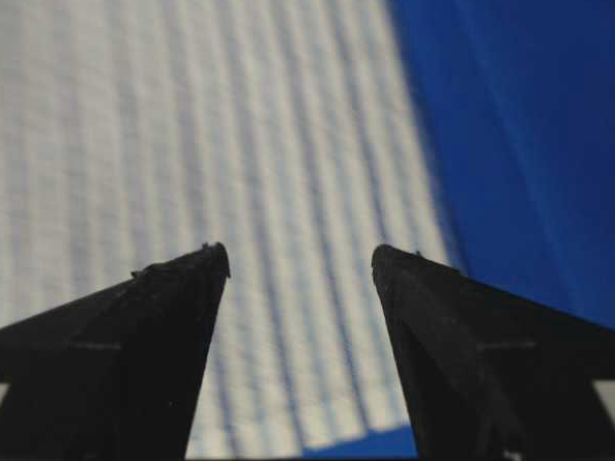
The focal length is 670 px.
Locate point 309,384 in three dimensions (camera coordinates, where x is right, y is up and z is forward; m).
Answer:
(0.001, -0.067, 0.291)

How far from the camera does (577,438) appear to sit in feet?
0.23

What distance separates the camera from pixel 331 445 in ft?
0.93

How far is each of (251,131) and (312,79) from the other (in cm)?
4.1

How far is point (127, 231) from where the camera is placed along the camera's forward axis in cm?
31.2

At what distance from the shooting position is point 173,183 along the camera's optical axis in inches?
12.60

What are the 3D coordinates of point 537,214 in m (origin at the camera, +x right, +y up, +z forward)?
(0.108, 0.007, 0.316)

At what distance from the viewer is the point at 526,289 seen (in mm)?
306

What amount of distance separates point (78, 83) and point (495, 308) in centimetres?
28.9

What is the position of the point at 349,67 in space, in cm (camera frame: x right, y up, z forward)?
(2.1, 8.2, 34.0)

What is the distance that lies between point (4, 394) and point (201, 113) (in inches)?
10.46

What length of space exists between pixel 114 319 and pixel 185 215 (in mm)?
221

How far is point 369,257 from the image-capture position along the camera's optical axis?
0.31m

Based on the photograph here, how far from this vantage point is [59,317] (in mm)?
98

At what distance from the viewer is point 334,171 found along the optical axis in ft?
1.06

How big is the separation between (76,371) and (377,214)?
243mm

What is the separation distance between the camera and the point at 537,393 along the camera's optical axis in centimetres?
7.9

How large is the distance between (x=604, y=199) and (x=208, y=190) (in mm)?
186
